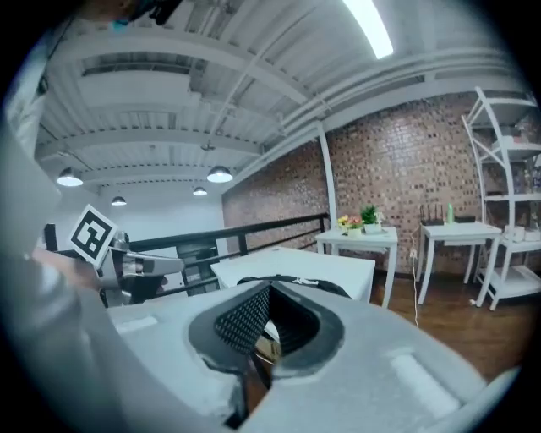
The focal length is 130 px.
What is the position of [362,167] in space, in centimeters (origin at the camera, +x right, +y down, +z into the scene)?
(131.4, -73.0, 155.5)

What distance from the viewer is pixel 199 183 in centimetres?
517.2

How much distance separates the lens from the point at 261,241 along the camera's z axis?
373.3 centimetres

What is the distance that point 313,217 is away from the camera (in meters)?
1.818

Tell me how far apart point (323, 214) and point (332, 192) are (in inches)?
15.38

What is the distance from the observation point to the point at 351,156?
64.95 inches

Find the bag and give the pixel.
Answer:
[294, 280]

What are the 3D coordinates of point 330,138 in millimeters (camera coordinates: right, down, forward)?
(1002, -1337, 1844)

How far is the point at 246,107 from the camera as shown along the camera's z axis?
165.9 centimetres

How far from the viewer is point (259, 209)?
12.004 ft

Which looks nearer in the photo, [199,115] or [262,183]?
[199,115]

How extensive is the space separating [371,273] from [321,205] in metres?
1.796

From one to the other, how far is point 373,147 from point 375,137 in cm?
15.5

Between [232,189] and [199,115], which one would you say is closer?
[199,115]

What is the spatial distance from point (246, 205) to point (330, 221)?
2.917 metres

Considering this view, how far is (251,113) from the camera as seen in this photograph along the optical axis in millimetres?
1727

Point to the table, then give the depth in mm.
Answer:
(296, 261), 752 mm

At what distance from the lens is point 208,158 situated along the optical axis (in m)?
3.469
